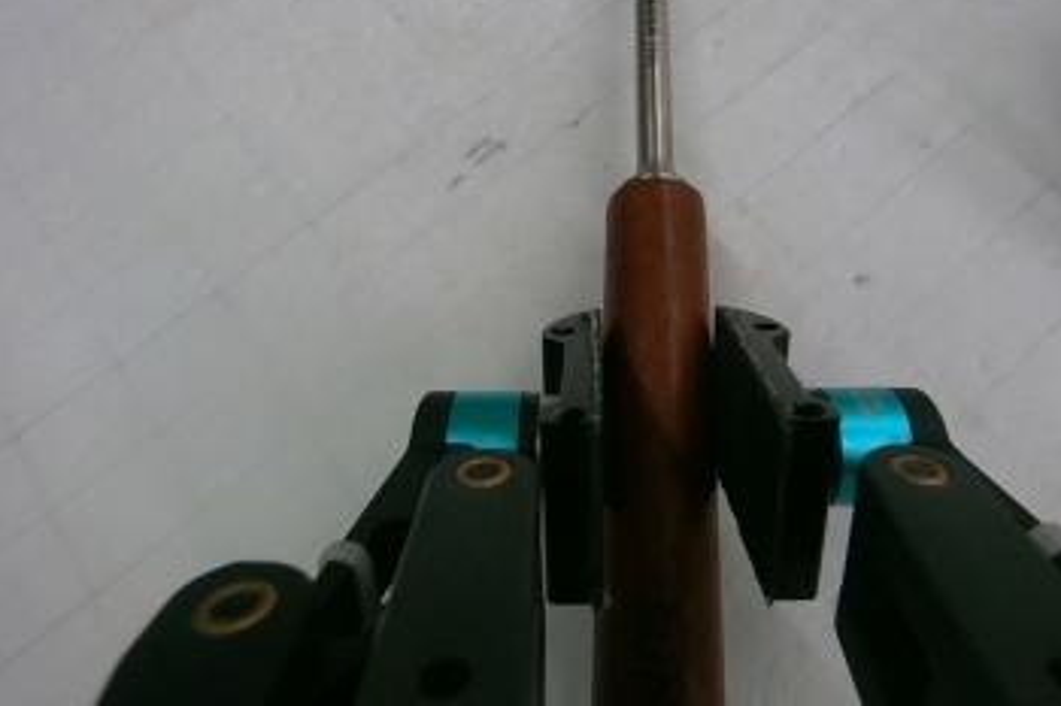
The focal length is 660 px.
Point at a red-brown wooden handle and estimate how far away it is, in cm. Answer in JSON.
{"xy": [653, 434], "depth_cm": 8.4}
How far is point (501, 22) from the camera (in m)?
0.159
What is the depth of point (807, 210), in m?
0.134
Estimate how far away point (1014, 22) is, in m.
0.146
